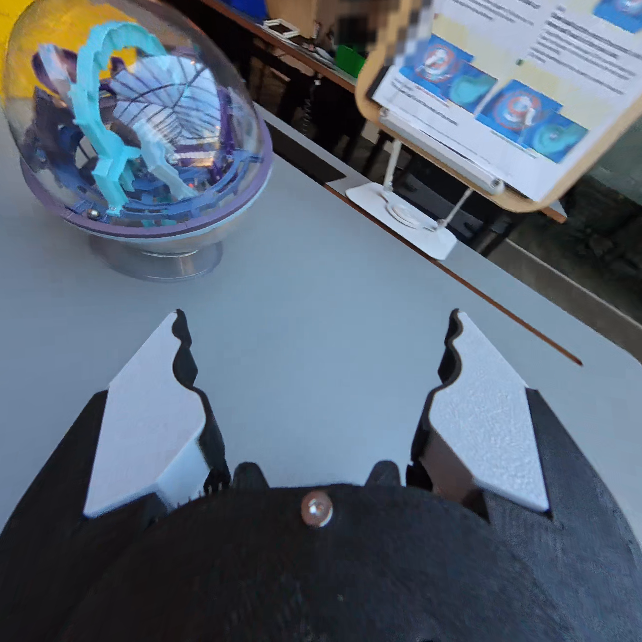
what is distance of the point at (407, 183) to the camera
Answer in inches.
About 48.5 in.

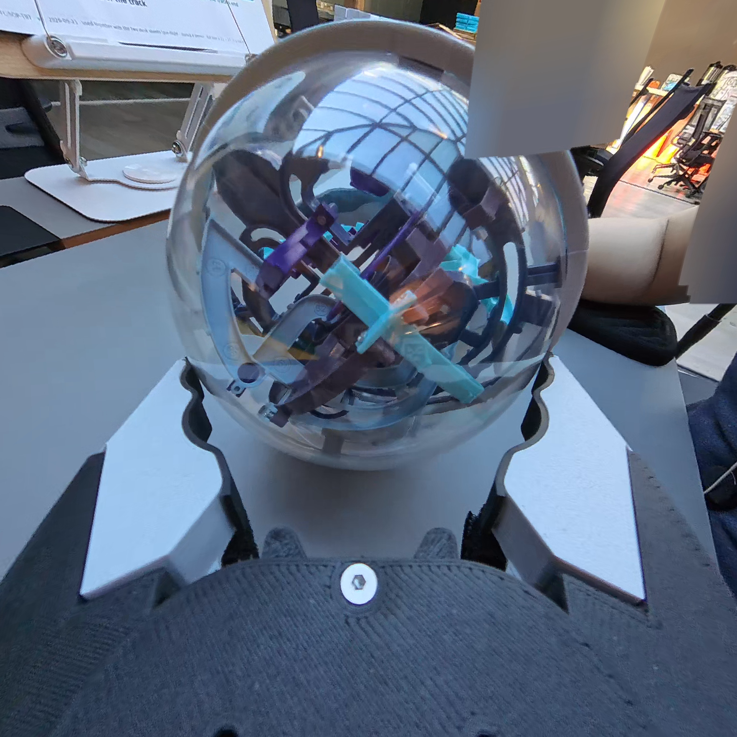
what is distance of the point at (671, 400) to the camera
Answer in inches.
About 12.1 in.

